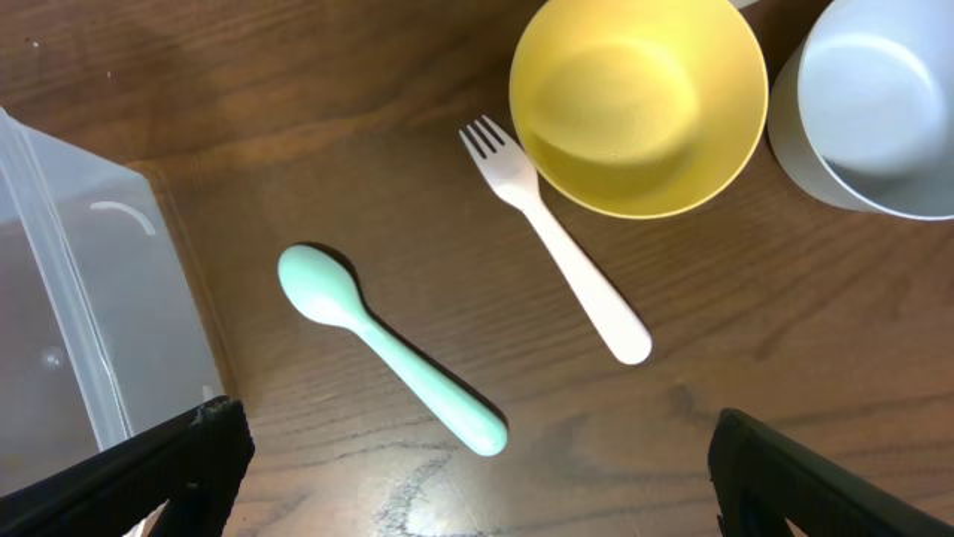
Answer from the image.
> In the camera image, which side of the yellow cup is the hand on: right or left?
left
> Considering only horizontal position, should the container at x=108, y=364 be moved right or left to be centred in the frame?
right
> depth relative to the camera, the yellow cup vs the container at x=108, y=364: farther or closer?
farther
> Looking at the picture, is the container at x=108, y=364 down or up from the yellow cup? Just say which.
down
